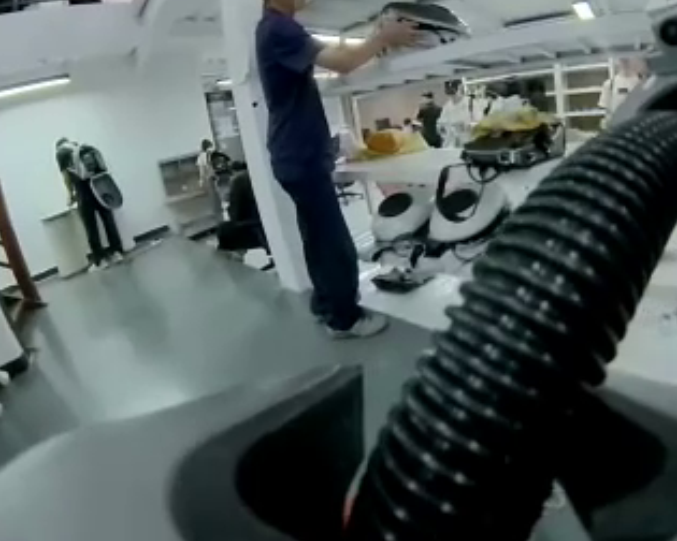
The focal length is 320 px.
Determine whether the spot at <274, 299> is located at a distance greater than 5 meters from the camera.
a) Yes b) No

b

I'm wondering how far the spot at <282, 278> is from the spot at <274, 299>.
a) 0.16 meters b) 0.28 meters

a

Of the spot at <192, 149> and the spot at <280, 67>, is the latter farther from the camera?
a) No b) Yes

a

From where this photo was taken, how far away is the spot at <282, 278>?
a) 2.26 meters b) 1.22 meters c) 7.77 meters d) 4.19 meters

a

